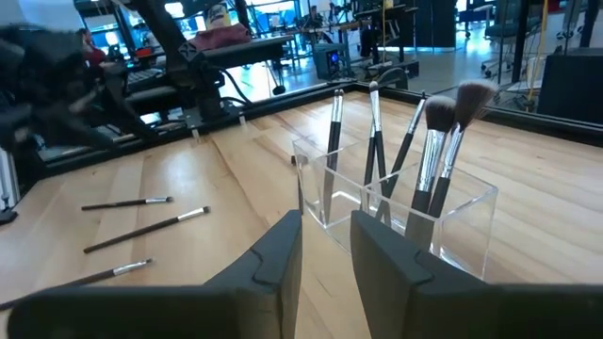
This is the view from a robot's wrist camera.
1. Depth check: is the thin brush seen at (337,99) closer to or farther from the camera than the slim makeup brush seen at (476,93) is? Answer closer or farther.
Farther.
2. gripper needs to back off from the slim makeup brush seen at (476,93) — up or down in the frame?
Down.
3. Right or left? Which way must the slim makeup brush seen at (476,93) be moved for it to appear horizontally centred in the photo?
Left.
4. Which side should the gripper move toward to increase its distance from the thin brush seen at (337,99)?
Left.
5. Gripper should back off from the thin brush seen at (337,99). Down or up in the image?
Down.
